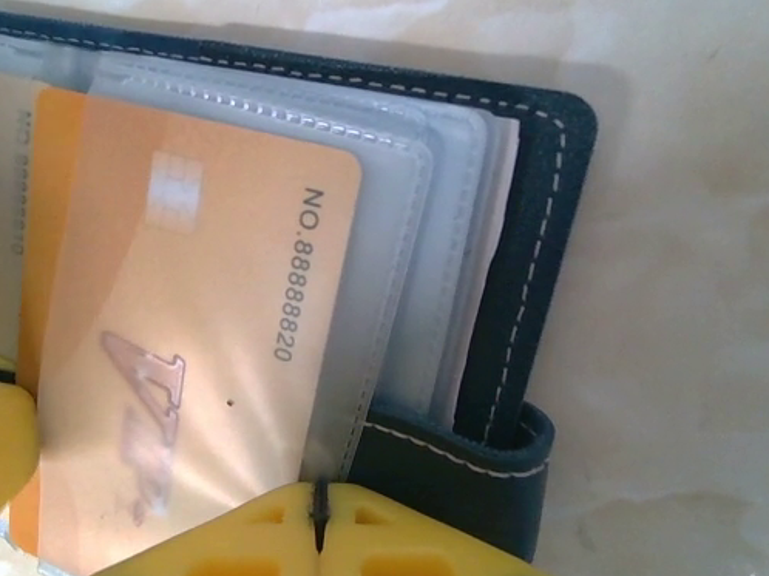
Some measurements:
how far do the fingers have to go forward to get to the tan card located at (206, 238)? 1.3 cm
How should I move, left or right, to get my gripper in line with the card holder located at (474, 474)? right
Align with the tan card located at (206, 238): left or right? left
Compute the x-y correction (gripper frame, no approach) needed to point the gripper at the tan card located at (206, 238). 1.7 cm to the left and 4.1 cm up
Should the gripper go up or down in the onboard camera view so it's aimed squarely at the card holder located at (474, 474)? up
